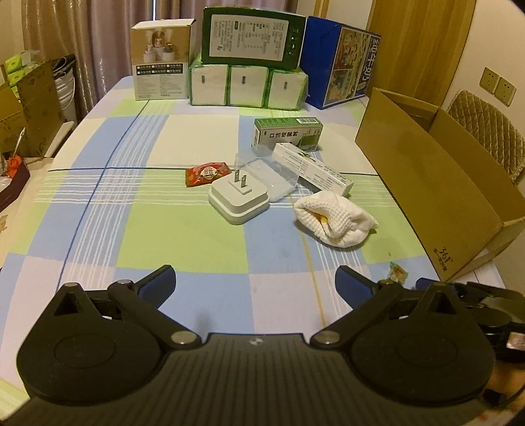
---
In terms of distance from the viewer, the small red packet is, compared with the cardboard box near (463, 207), farther.
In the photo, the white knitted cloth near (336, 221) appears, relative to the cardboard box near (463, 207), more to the left.
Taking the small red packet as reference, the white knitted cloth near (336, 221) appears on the right side in the photo.
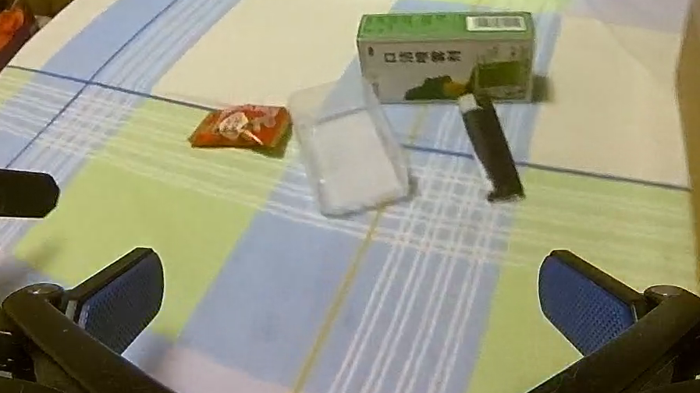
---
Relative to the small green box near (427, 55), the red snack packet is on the left in the image.
